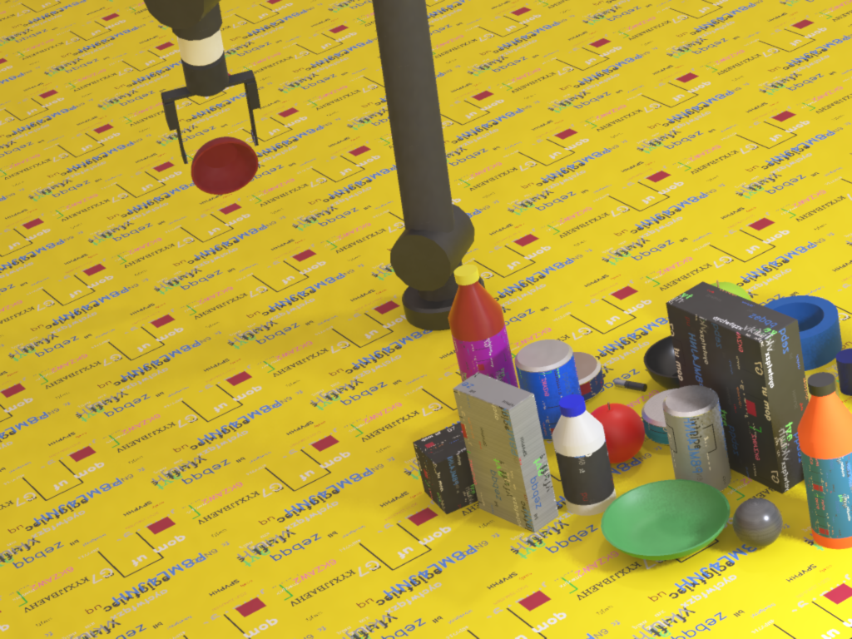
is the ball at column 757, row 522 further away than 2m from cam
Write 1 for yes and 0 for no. 1
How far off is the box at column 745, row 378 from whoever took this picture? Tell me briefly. Estimated at 2.70m.
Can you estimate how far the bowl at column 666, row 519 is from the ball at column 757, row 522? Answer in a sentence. It comes to 0.14m.
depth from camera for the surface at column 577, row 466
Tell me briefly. Depth: 2.76m.
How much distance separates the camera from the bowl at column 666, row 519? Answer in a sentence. The depth is 2.75m.
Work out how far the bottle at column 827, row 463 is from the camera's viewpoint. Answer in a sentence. I'd estimate 2.58m.
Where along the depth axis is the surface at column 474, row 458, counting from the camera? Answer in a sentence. The camera is 2.80m from the surface at column 474, row 458.
